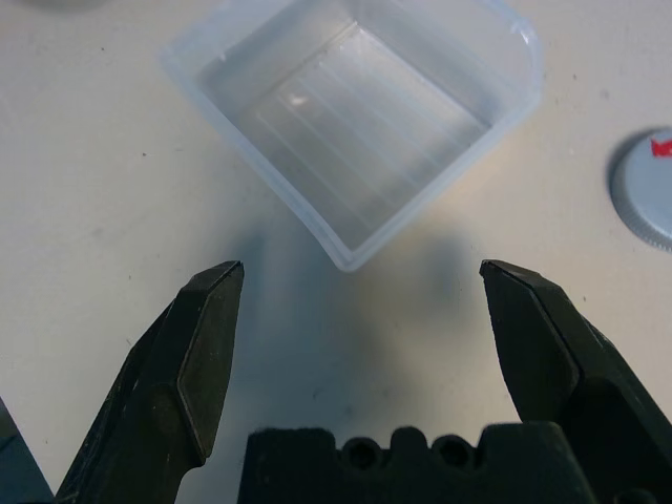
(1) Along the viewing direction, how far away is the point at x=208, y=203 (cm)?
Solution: 17.6 centimetres.
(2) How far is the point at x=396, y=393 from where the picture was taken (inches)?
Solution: 5.6 inches.
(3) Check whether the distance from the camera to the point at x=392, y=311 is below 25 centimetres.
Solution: Yes.
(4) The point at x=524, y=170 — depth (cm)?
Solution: 16.5 centimetres.
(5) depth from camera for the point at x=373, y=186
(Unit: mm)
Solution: 170 millimetres.
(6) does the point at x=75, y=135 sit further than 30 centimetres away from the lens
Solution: No.
